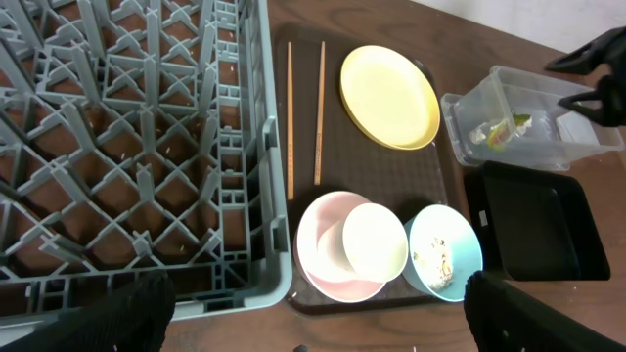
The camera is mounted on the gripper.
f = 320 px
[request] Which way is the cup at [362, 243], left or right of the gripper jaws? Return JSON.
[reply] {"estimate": "right"}
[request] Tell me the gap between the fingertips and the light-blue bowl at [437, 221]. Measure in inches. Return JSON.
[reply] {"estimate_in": 15.2}
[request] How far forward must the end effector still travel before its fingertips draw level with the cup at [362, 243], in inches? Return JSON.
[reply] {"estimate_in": 7.0}
